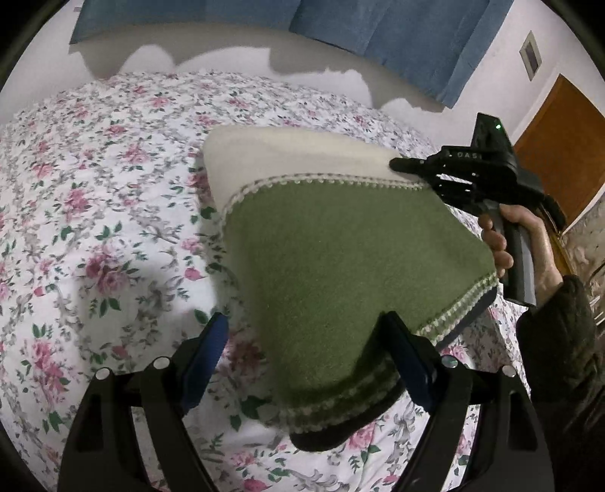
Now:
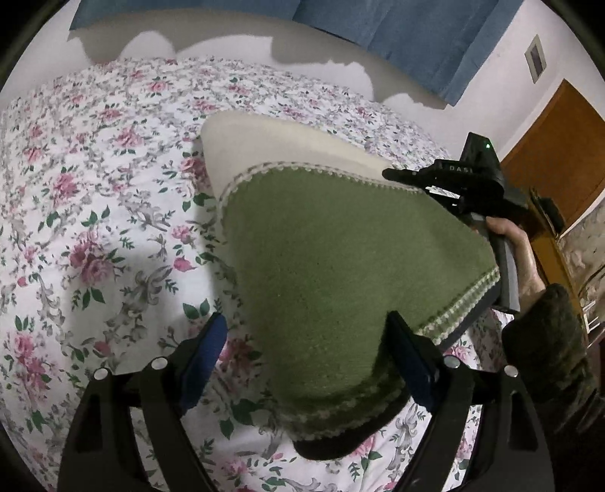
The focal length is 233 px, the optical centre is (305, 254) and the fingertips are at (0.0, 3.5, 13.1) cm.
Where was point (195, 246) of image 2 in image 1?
[204, 257]
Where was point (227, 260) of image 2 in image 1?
[232, 269]
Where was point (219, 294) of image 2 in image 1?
[227, 300]
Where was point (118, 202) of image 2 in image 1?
[129, 217]
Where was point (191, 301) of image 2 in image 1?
[201, 307]
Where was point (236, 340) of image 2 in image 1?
[244, 342]
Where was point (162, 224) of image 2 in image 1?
[172, 237]
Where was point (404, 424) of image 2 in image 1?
[402, 420]
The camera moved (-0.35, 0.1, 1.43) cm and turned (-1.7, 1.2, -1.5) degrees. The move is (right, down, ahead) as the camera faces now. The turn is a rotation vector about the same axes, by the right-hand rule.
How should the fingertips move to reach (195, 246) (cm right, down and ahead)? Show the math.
Match in image 1: (204, 257)
Lens distortion: small
Without the rotation = (204, 257) rotated by (1.7, -1.2, 1.5) degrees = (198, 247)
Shift in x = 198 - 195 = 3 px, too small to triangulate
Depth ~ 15.3 cm
Right of the camera ~ -7.9 cm
Down from the camera ~ -0.6 cm
From the fingertips = (right, down, depth) - fingertips = (-7.9, -0.6, 15.3) - (0.0, 3.5, 13.1) = (-7.9, -4.1, 2.2) cm
Would the fingertips close on that exact spot? no
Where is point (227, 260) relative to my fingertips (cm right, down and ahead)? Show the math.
Match in image 1: (232, 269)
Lens distortion: small
Without the rotation = (232, 269) rotated by (1.7, -1.2, 1.5) degrees = (226, 260)
Shift in x = 226 - 227 = -1 px, too small to triangulate
Depth ~ 15.7 cm
Right of the camera ~ -5.5 cm
Down from the camera ~ 0.4 cm
From the fingertips = (right, down, depth) - fingertips = (-5.5, 0.4, 15.7) - (0.0, 3.5, 13.1) = (-5.5, -3.1, 2.6) cm
Would the fingertips close on that exact spot? no
